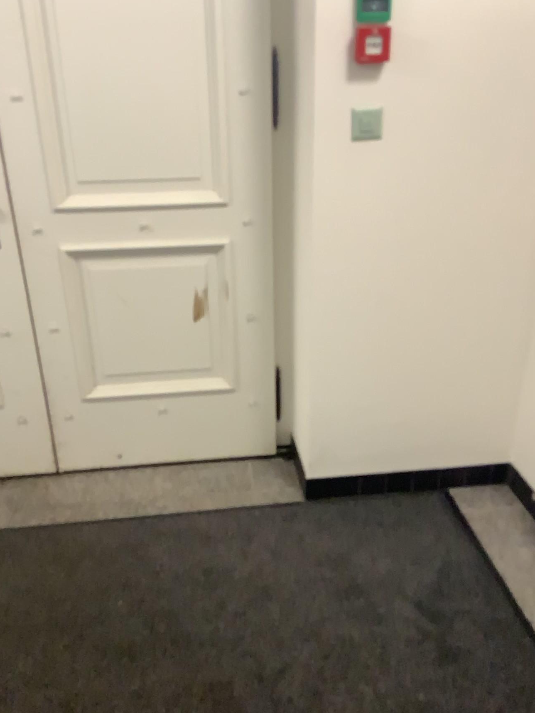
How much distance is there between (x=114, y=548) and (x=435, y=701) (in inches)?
42.0

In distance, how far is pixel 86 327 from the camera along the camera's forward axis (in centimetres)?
232

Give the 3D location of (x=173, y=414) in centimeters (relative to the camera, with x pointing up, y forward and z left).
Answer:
(-22, 249, 36)

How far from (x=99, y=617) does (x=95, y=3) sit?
5.82 ft

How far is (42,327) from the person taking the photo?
7.51 ft

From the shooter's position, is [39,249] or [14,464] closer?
[39,249]

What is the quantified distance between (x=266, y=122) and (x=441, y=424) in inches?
46.2

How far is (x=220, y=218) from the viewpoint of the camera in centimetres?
220

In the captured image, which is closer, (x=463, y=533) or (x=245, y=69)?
(x=245, y=69)

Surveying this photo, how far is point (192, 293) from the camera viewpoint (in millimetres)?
2313

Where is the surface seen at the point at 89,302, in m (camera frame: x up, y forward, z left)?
(0.19, 2.28, 0.62)

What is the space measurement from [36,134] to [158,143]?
0.37m

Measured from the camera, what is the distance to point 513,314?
7.09ft

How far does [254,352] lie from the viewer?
2.42 metres

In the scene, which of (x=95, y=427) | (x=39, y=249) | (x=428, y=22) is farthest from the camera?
(x=95, y=427)

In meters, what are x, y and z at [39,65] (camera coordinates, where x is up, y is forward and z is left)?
(0.87, 1.95, 0.68)

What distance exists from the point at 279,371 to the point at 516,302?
33.7 inches

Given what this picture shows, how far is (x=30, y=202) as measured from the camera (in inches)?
83.3

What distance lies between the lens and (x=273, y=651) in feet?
5.81

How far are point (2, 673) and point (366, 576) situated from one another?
105cm

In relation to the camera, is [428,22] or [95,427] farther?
[95,427]

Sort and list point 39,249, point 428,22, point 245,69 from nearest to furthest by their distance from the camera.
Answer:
point 428,22 → point 245,69 → point 39,249

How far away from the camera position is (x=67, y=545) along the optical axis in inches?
85.5
